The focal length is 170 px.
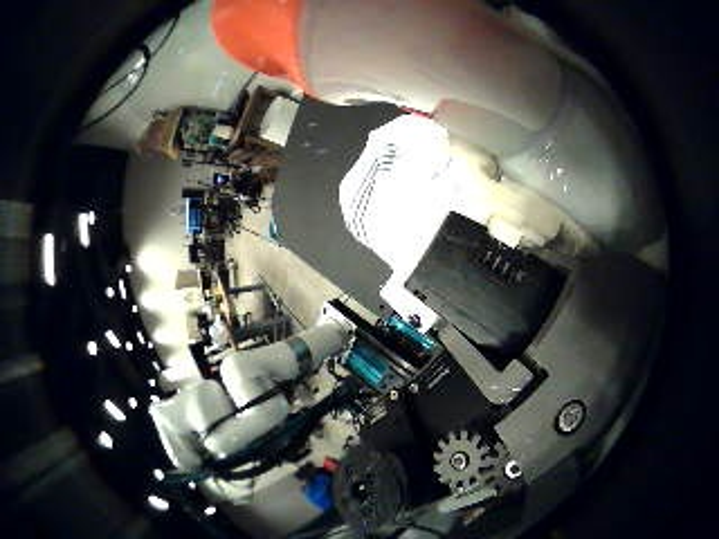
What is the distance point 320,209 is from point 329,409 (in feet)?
2.107

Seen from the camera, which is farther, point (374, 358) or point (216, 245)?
point (216, 245)

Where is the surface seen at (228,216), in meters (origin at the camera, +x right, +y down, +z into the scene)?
(-3.003, -1.153, 3.282)

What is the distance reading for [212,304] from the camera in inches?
131.47

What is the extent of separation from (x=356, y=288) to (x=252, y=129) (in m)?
1.255

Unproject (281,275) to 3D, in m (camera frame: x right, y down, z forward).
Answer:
(-0.970, 0.116, 2.093)

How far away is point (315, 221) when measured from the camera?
16.20 inches

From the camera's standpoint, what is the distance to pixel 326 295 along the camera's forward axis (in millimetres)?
1585

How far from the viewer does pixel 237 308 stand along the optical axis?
3.986m

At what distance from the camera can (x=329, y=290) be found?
1.556m

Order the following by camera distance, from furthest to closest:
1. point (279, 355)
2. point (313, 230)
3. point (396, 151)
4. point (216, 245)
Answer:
point (216, 245) > point (313, 230) > point (279, 355) > point (396, 151)

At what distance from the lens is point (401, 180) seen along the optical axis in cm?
25.0

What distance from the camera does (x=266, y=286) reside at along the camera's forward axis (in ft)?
7.823

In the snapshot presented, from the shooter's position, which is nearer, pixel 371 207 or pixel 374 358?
pixel 371 207

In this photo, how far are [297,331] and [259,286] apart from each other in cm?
98.9

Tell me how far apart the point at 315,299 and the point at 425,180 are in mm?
1629

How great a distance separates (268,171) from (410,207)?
1847mm

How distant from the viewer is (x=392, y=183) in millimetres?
259

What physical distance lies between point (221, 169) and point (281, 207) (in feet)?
13.036

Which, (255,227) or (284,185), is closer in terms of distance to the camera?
(284,185)

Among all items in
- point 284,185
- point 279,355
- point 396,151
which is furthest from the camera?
point 284,185

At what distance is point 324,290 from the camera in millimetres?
1598

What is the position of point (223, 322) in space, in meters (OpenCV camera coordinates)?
(-1.379, 0.581, 1.423)
